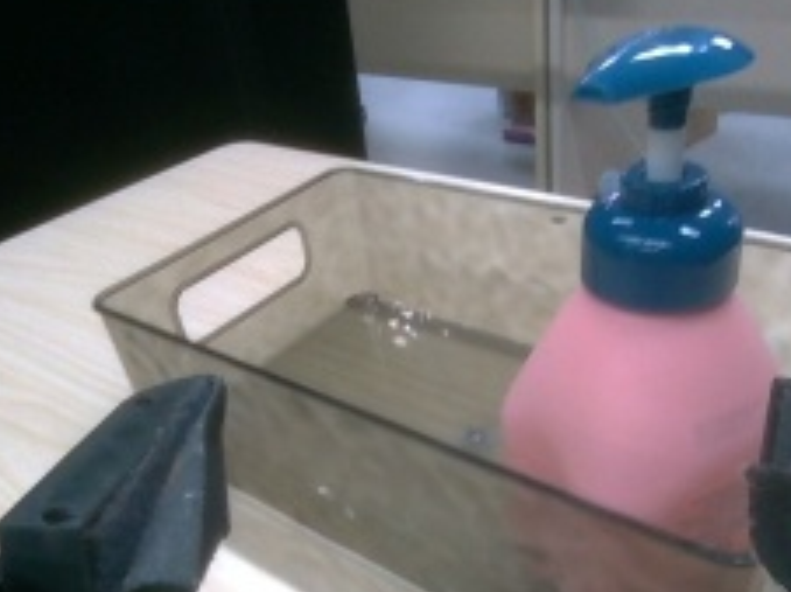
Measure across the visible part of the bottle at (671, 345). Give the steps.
True size: about 5.6 cm
Edge pixels: (548, 330), (771, 358)
Size in pixels = sqrt((771 - 548)^2 + (358 - 330)^2) = 225 px
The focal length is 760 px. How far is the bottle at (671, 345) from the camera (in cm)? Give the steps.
Distance = focal length * true size / size in pixels = 760 * 5.6 / 225 = 18.9 cm
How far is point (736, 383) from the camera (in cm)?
18.2
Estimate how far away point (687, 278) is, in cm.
17.3
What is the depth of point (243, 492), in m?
0.313
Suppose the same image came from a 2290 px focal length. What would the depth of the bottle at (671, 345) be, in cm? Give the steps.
Distance = focal length * true size / size in pixels = 2290 * 5.6 / 225 = 57.0 cm
